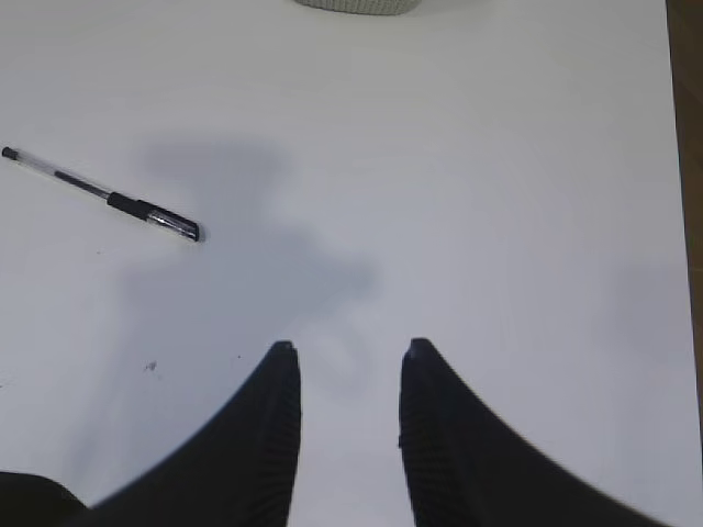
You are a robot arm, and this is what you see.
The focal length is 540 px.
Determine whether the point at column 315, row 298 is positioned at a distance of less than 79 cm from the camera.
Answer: yes
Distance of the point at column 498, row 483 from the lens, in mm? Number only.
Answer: 67
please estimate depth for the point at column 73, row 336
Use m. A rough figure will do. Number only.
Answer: 0.36
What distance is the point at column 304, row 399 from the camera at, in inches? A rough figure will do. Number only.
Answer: 14
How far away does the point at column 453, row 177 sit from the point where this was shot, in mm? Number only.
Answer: 422
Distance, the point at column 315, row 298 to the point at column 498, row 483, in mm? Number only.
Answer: 321
